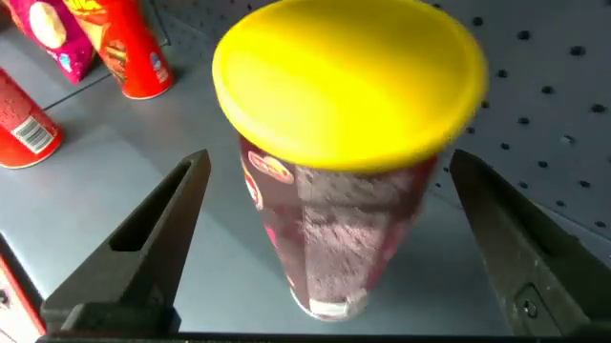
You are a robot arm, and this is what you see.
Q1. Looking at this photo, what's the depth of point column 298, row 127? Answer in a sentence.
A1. That's 7.1 cm.

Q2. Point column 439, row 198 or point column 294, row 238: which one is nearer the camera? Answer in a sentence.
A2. Point column 294, row 238 is closer.

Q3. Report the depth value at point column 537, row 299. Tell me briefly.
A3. 7.7 cm, roughly.

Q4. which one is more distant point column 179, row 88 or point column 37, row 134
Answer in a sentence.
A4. Point column 179, row 88 is the farther one.

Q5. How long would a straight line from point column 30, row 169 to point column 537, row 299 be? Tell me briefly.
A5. approx 44.1 cm

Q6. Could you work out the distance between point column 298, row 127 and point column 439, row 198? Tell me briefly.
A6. Approximately 25.6 cm.

